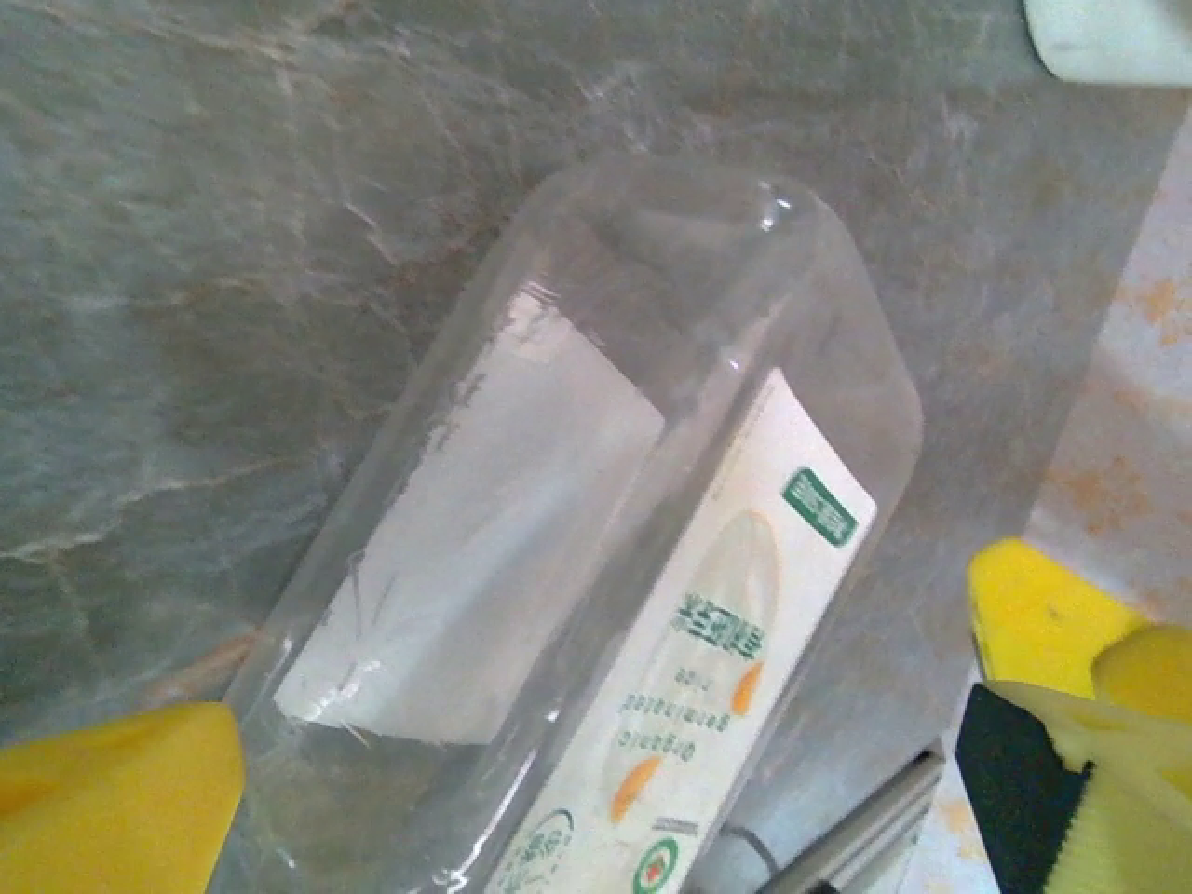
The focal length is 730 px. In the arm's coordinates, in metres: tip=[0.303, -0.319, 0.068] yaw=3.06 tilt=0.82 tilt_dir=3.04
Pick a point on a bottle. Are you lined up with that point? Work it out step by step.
Bottle: at (747, 446)
Spot straight below the gripper: (380, 563)
Error right in the image ≈ 0.036 m
Error up in the image ≈ 0.025 m
Image right, in the arm's axes = (cos(yaw), sin(yaw)) = (cos(3.06), sin(3.06)) = (-0.997, 0.082)
Image up, in the arm's axes = (-sin(yaw), cos(yaw)) = (-0.082, -0.997)
Move = error right × image right + error up × image up = 0.036 × (-0.997, 0.082) + 0.025 × (-0.082, -0.997) = (-0.038, -0.022) m
New position = tip + move = (0.303, -0.319) + (-0.038, -0.022) = (0.265, -0.341) m
Length of the move = √((-0.038)² + (-0.022)²) = 0.044 m
Lined up (within 0.02 m)? 0.044 ≥ 0.02, so no
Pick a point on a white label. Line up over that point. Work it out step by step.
White label: at (626, 809)
Spot straight below the gripper: (380, 563)
Error right in the image ≈ 0.009 m
Error up in the image ≈ -0.029 m
Image right, in the arm's axes = (cos(yaw), sin(yaw)) = (cos(3.06), sin(3.06)) = (-0.997, 0.082)
Image up, in the arm's axes = (-sin(yaw), cos(yaw)) = (-0.082, -0.997)
Move = error right × image right + error up × image up = 0.009 × (-0.997, 0.082) + (-0.029) × (-0.082, -0.997) = (-0.007, 0.030) m
New position = tip + move = (0.303, -0.319) + (-0.007, 0.030) = (0.296, -0.289) m
Length of the move = √((-0.007)² + 0.030²) = 0.031 m
Already lined up (within 0.02 m)? 0.031 ≥ 0.02, so no
